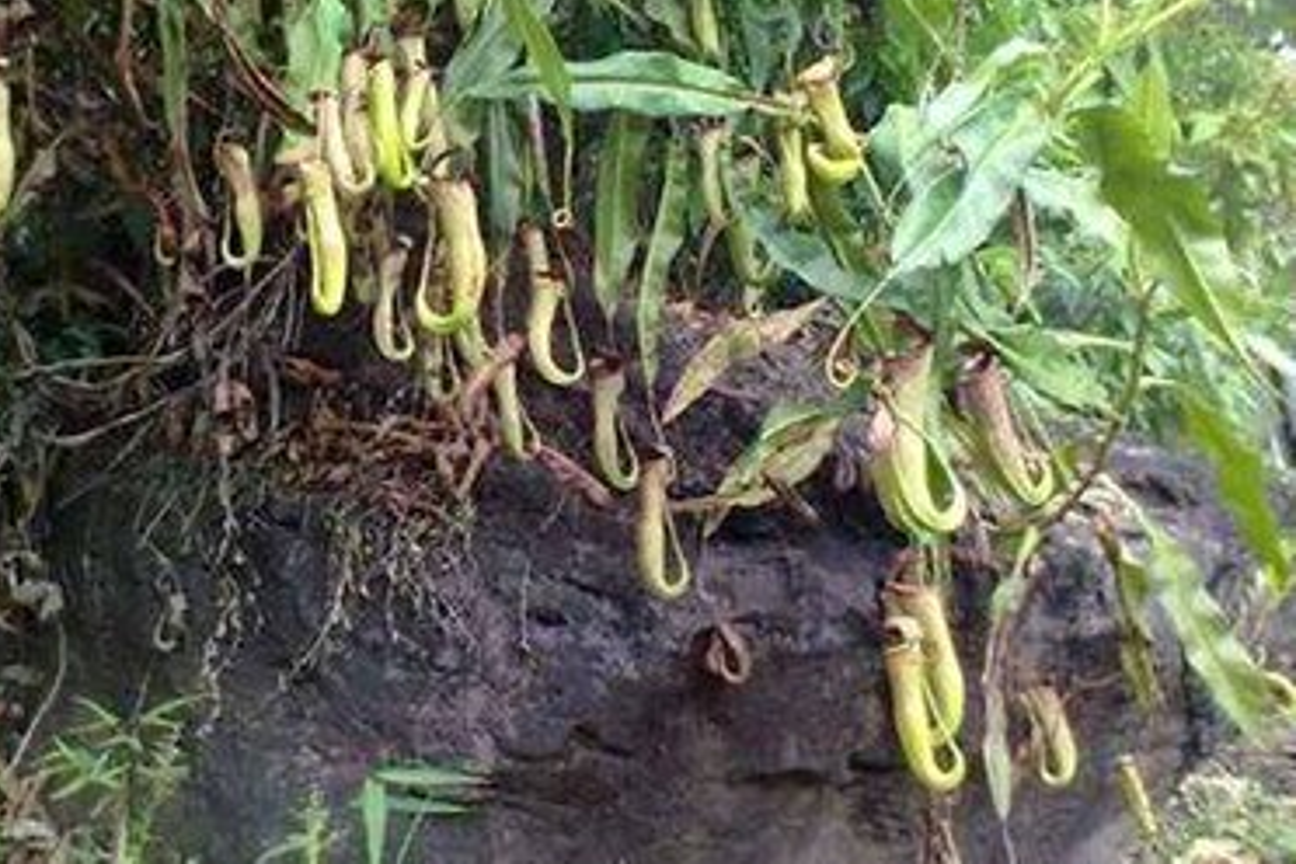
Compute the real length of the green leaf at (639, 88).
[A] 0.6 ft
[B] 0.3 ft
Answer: [A]
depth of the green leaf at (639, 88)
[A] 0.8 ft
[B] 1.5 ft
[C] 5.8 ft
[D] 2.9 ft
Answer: [C]
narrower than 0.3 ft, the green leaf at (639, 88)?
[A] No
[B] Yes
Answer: [B]
